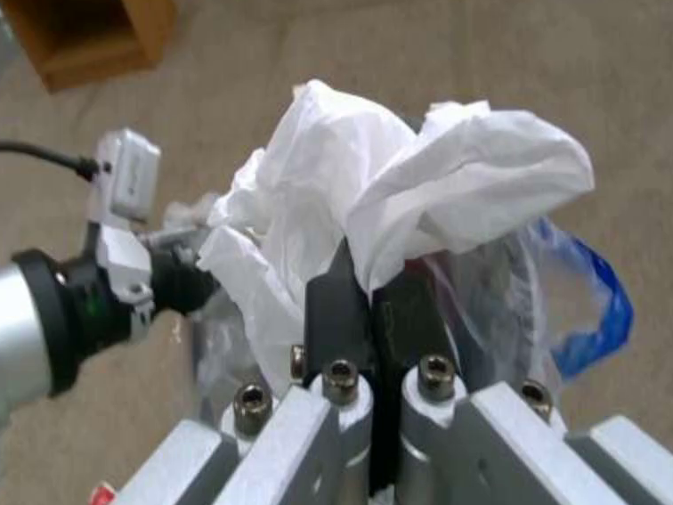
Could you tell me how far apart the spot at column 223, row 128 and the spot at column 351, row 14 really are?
47.9cm
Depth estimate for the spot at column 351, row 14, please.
131.1cm
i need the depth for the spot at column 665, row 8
106.1cm
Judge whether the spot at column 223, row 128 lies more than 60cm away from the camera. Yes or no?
Yes
